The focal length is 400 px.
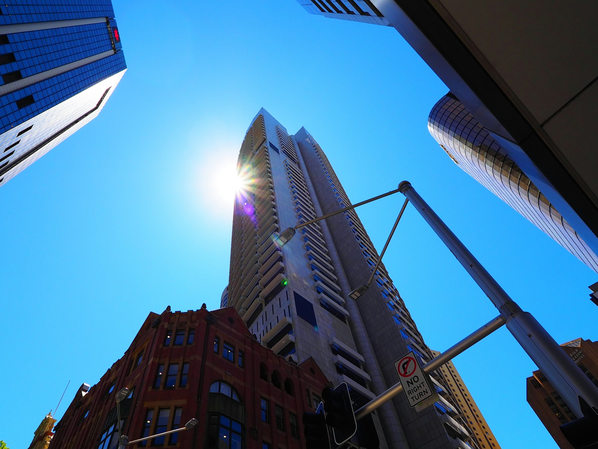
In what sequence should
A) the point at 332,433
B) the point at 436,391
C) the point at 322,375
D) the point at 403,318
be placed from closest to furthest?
1. the point at 436,391
2. the point at 332,433
3. the point at 322,375
4. the point at 403,318

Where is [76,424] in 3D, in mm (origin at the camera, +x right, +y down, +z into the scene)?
(-22400, 19997, 37754)

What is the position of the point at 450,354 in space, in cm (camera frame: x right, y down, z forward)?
(288, 252, 789)

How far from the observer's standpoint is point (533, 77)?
4.47 metres

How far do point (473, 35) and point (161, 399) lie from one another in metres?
28.1

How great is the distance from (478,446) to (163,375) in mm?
66697

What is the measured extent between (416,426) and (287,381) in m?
32.8

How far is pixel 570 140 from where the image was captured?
186 inches

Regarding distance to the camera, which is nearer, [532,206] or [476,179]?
[532,206]

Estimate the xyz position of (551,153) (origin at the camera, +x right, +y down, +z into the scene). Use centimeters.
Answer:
(291, -82, 489)

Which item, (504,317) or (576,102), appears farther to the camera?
(504,317)

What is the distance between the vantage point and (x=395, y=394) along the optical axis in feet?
28.5

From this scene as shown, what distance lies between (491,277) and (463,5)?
17.1 ft

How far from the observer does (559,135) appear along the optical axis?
475 cm

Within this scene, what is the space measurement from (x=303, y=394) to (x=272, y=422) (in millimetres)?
5950

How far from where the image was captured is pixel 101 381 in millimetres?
37462

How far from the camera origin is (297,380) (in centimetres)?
3687

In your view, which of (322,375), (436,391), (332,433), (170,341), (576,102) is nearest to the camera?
(576,102)

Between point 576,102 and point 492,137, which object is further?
point 492,137

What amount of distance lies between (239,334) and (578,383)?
3232 centimetres

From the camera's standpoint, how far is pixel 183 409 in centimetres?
2578

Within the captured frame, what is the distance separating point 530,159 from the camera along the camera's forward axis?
5.00 meters

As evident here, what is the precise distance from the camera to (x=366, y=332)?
77.0 m
